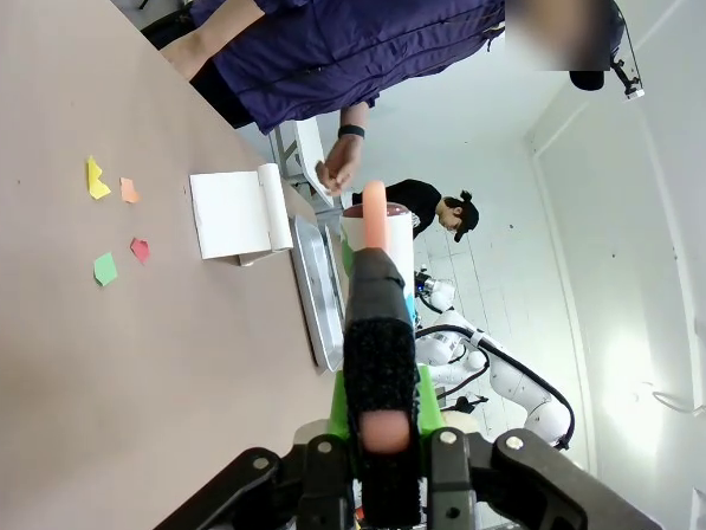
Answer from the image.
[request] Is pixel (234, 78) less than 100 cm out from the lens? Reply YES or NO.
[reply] YES
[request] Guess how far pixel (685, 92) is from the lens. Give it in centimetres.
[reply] 157
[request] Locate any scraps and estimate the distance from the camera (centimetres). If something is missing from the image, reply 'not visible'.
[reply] (140, 250), 34 cm
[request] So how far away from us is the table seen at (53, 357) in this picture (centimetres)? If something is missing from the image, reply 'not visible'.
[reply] 21
